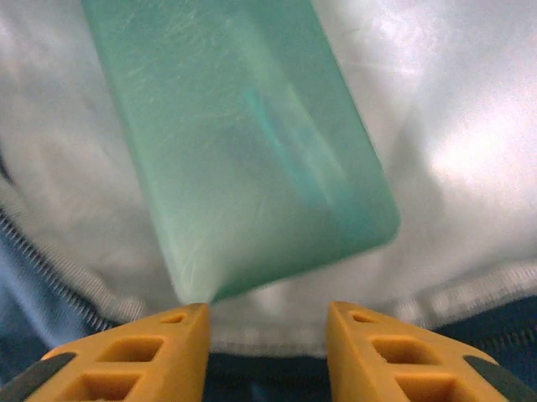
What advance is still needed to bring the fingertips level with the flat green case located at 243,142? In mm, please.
approximately 26 mm
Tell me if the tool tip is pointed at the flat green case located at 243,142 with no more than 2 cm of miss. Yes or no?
no
